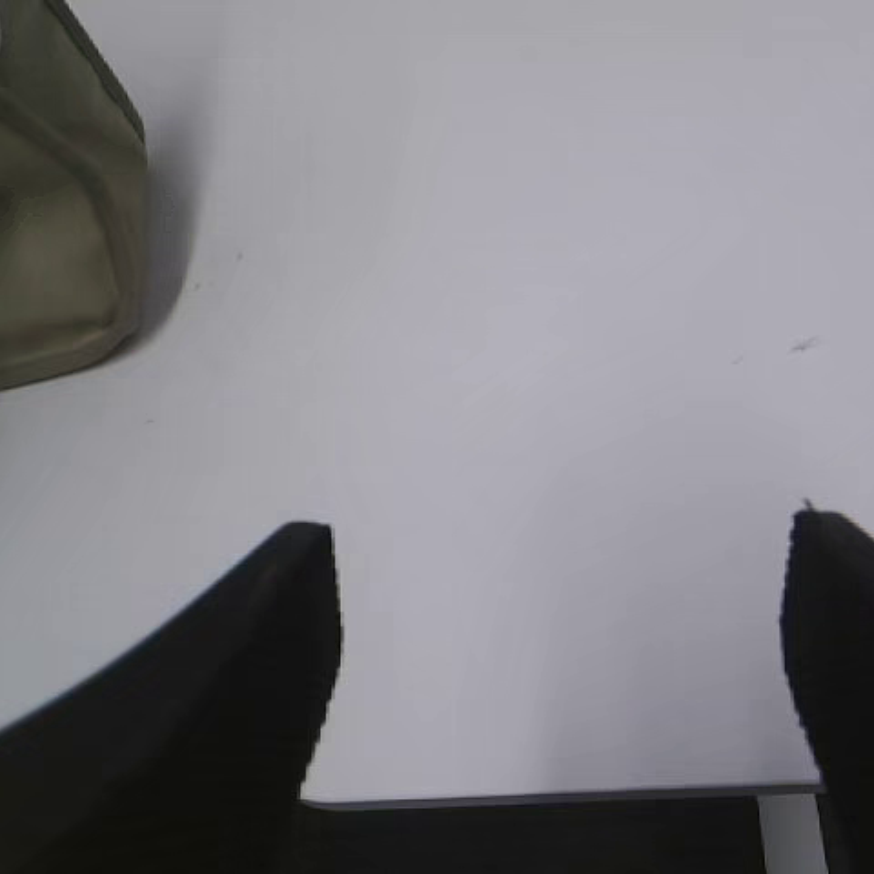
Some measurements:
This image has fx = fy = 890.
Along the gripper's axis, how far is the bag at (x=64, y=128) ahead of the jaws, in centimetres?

Approx. 26 cm.

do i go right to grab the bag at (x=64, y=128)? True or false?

False.

